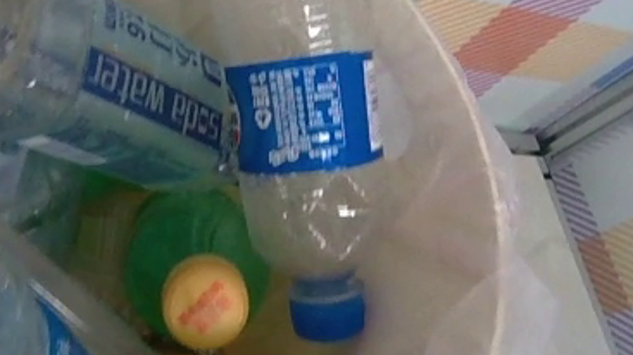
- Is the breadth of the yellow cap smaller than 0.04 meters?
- Yes
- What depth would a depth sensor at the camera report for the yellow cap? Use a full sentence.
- From the look of it, the yellow cap is 0.230 meters from the camera.
